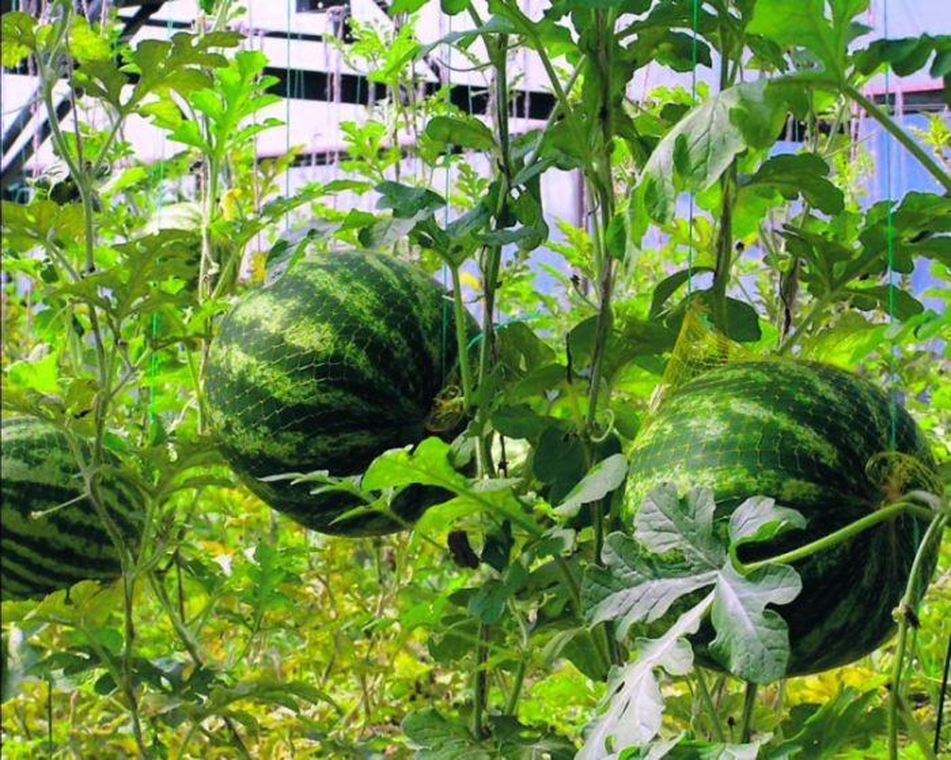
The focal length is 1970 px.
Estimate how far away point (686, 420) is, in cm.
153.7
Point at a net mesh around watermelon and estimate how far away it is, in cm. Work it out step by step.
Position in the image: (796, 469)
Endpoints: (679, 336), (900, 597)
Apparent size = sqrt((900 - 679)**2 + (597 - 336)**2) = 342 px
Real size ~ 26.3 cm
Distance from the camera = focal length * real size / apparent size = 1970 * 26.3 / 342 = 151.5 cm
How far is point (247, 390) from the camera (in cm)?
179.3
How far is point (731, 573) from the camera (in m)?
1.414
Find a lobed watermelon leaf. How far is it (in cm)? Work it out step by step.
Position in the image: (696, 571)
Endpoints: (609, 539), (785, 626)
Apparent size = sqrt((785 - 609)**2 + (626 - 539)**2) = 196 px
Real size ~ 14.4 cm
Distance from the camera = focal length * real size / apparent size = 1970 * 14.4 / 196 = 144.7 cm
